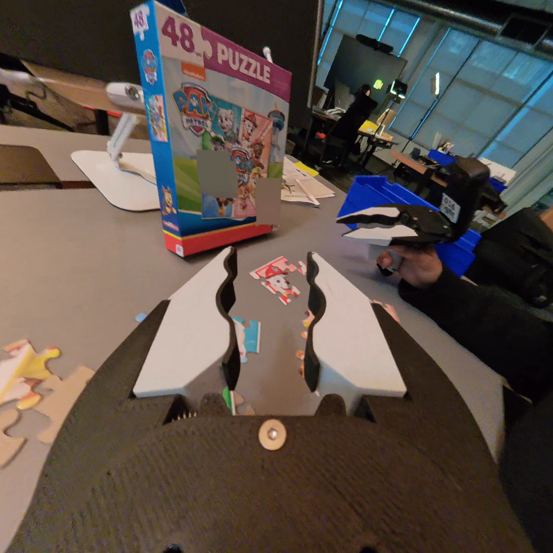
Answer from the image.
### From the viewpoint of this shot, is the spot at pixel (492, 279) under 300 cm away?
Yes

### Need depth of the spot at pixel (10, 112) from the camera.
Approx. 153.7 cm

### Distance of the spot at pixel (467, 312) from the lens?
Approx. 37.3 cm

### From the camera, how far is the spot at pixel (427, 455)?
Approx. 5.0 cm

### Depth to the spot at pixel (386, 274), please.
Approx. 42.4 cm

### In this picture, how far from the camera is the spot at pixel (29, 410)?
Approx. 14.9 cm

